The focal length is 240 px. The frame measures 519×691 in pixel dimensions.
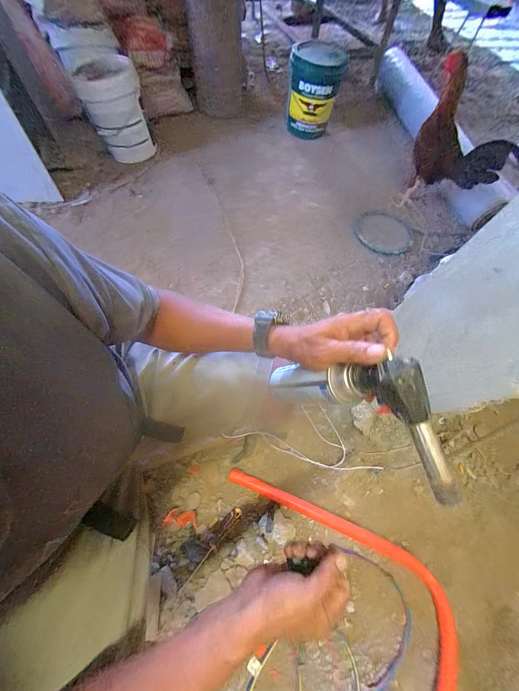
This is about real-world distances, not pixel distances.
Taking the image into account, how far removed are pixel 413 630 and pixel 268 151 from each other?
2.028 m

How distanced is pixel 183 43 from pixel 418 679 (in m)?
2.721

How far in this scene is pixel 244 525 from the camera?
26.38 inches

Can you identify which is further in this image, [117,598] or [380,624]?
[380,624]

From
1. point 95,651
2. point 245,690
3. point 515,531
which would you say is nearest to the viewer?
point 95,651

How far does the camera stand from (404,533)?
26.26 inches

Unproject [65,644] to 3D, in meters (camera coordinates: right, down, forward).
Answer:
(-0.232, 0.358, 0.288)

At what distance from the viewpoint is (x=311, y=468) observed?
726 mm

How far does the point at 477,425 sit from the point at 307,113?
176.5 cm

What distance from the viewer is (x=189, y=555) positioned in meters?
0.636

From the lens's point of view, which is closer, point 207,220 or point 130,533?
point 130,533

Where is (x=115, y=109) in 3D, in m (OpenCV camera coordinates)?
(-0.688, -1.125, 1.147)

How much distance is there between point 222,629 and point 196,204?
1.432 metres

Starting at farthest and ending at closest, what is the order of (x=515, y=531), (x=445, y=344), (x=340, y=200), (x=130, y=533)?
(x=340, y=200)
(x=515, y=531)
(x=445, y=344)
(x=130, y=533)

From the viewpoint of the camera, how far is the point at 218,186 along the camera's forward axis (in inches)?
51.96

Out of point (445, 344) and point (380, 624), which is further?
point (380, 624)

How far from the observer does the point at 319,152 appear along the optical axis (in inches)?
56.04

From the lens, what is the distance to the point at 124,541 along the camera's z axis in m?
0.392

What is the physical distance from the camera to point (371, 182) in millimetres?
1351

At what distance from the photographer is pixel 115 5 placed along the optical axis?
1.383 m

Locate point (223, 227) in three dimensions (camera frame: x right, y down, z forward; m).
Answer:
(-0.171, -0.565, 1.154)

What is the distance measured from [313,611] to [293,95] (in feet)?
6.551

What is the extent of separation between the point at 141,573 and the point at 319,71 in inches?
79.42
